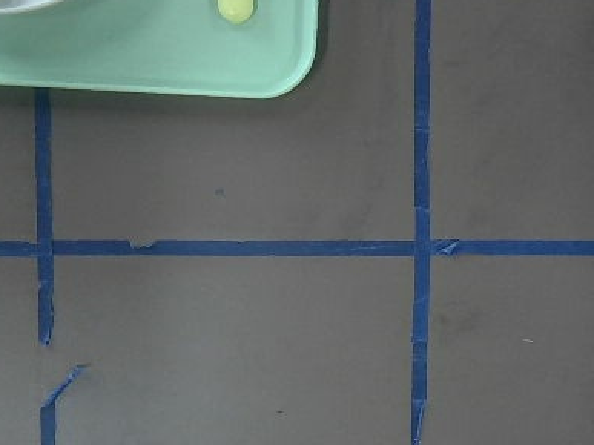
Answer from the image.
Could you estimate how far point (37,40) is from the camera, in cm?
46.7

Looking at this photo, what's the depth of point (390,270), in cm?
46.3

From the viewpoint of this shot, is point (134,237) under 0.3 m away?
no

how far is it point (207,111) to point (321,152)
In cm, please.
7.7

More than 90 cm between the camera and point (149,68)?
no

